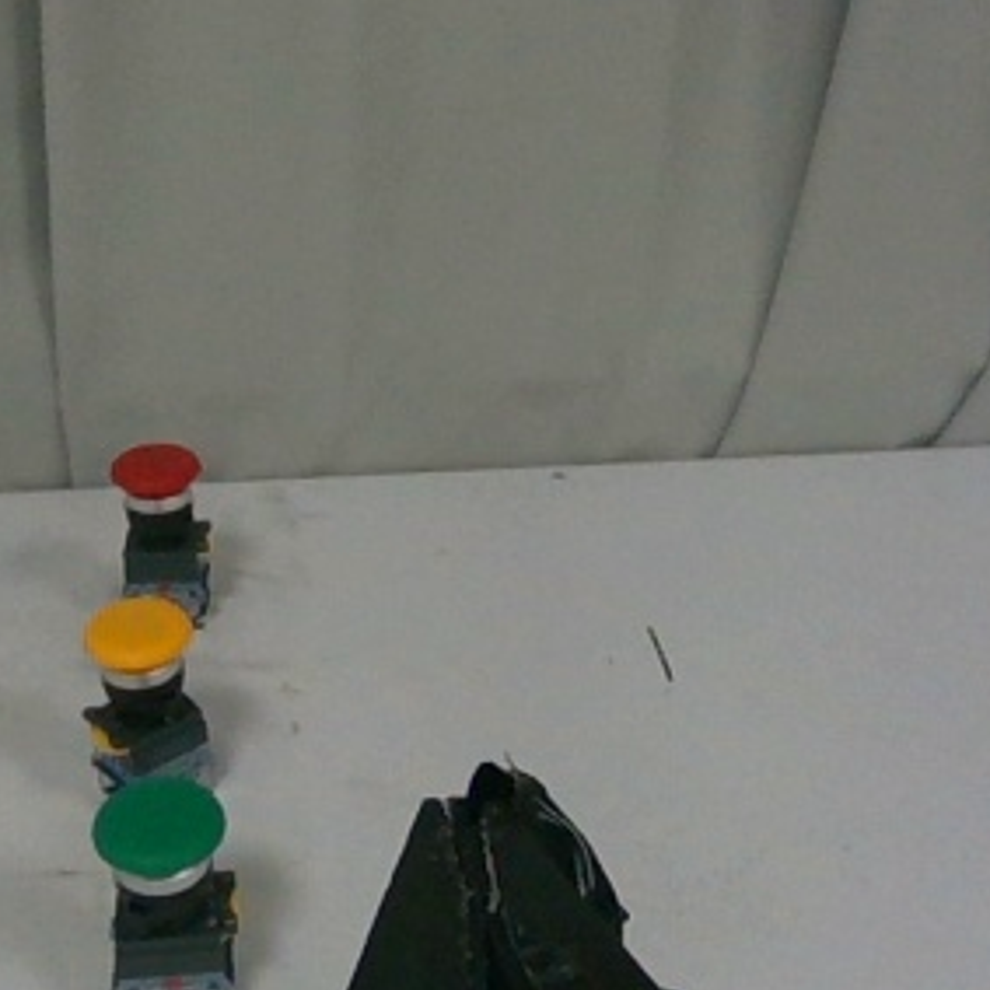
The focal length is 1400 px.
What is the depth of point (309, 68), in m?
0.581
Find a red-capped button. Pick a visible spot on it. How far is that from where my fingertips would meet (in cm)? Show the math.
Where the fingertips would meet: pixel (404, 826), depth ≈ 10.0 cm
Red-capped button: pixel (148, 470), depth ≈ 58.2 cm
Forward = object depth - fingertip depth = 58.2 - 10.0 = 48.2 cm
Right of the fingertips ≈ -6.9 cm
Down from the fingertips ≈ -4.0 cm
Straight-line distance = sqrt(forward^2 + right^2 + down^2) = sqrt(48.2^2 + (-6.9)^2 + (-4.0)^2) = 48.9 cm
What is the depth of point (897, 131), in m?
0.610
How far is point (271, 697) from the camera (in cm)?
57.1
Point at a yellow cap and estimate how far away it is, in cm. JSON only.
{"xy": [134, 638], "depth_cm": 48.2}
